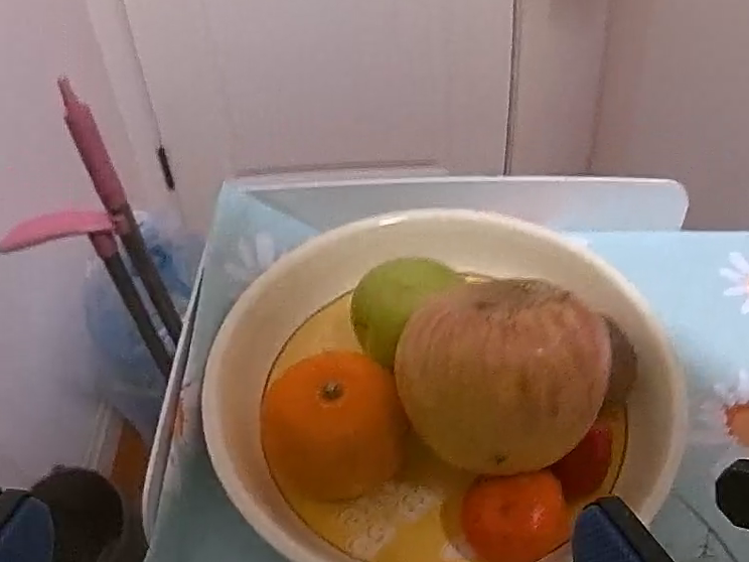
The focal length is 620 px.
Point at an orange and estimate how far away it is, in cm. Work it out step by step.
Pixel: (333, 424)
Edges: (309, 357), (354, 496)
Size in the image = sqrt((354 - 309)**2 + (496 - 357)**2) = 146 px
True size ~ 5.4 cm
Depth = focal length * true size / size in the image = 620 * 5.4 / 146 = 22.9 cm
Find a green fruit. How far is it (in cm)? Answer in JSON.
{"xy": [396, 288], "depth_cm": 24.7}
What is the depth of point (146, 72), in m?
1.154
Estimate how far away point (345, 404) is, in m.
0.218
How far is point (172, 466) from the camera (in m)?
0.226
